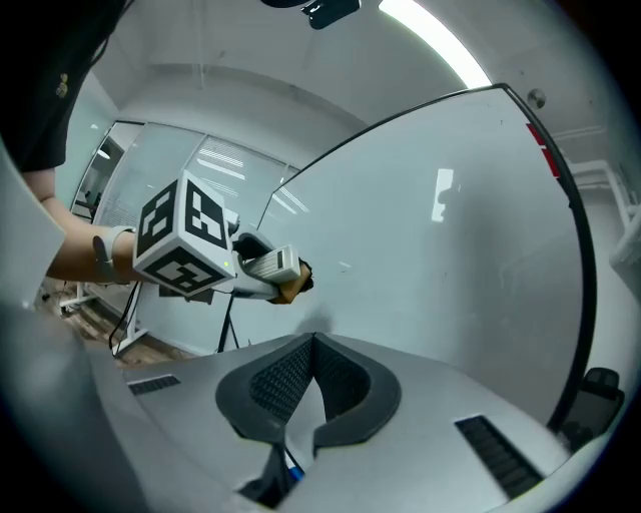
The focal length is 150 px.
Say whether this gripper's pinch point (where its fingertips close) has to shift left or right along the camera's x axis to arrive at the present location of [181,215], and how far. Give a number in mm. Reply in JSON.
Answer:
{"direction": "left", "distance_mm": 85}

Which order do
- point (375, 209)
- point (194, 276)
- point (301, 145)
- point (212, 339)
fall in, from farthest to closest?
point (301, 145) → point (212, 339) → point (375, 209) → point (194, 276)

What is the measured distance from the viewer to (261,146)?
4.863ft

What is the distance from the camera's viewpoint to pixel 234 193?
142.3cm

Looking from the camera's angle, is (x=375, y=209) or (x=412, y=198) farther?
(x=375, y=209)

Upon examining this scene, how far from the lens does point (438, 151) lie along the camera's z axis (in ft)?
0.621

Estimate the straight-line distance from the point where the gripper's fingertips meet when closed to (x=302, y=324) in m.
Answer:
0.230

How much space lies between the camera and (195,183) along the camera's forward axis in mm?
103

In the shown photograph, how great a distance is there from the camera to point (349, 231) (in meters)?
0.306

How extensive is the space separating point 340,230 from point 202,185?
0.267m

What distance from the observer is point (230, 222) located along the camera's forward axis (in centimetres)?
19.6

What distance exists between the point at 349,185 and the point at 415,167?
0.561 feet

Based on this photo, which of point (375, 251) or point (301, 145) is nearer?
point (375, 251)

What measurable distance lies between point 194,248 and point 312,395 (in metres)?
0.293

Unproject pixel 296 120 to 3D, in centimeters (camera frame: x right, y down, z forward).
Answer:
(-26.8, -179.1, 157.0)

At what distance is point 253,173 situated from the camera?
1.485 meters

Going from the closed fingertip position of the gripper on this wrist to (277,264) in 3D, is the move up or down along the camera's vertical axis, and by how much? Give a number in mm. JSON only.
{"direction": "up", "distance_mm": 44}

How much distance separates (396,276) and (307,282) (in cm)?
13.1

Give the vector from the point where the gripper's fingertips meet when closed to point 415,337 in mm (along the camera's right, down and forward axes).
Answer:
(122, 41, 43)

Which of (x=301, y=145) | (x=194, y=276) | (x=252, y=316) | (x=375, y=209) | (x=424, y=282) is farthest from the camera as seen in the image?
(x=301, y=145)

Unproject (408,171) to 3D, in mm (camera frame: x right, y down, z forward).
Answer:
(166, -157, 231)

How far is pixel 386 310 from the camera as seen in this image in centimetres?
19.1

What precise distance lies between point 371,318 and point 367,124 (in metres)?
2.375

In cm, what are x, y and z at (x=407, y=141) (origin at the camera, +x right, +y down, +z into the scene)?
(19.3, -25.1, 25.2)

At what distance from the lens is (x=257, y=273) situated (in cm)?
22.5

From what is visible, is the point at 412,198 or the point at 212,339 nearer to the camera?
the point at 412,198

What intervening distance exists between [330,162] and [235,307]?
92.9 cm
